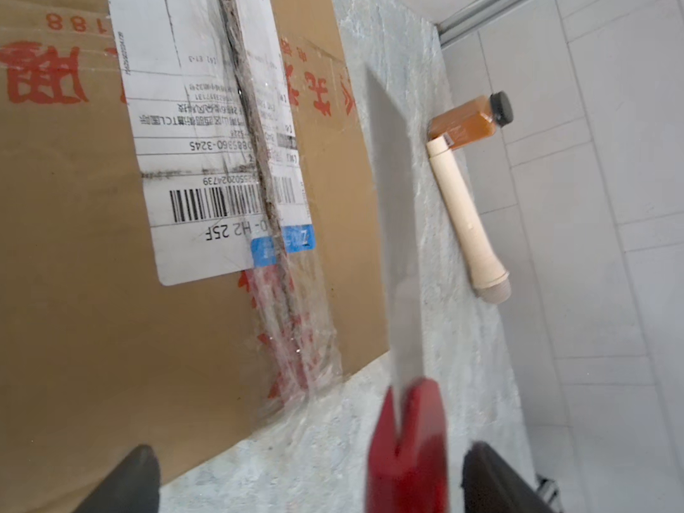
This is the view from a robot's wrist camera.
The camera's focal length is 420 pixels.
If this photo were mirrored horizontally, on which side of the gripper would the printed barcode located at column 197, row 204 appear, left or right?

Right.

Should an alarm that triggers when the printed barcode is right of the gripper in the camera view stay silent?

Yes.

